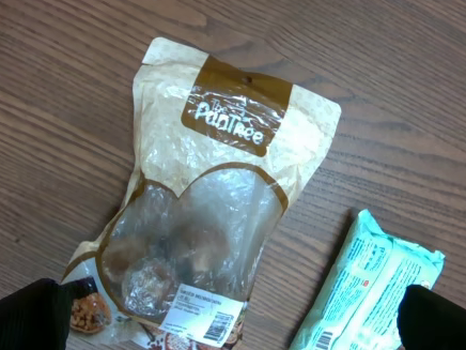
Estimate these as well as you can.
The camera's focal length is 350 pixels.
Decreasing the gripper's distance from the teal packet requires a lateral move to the right.
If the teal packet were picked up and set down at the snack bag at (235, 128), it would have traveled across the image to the left.
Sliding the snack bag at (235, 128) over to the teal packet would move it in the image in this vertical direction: down.
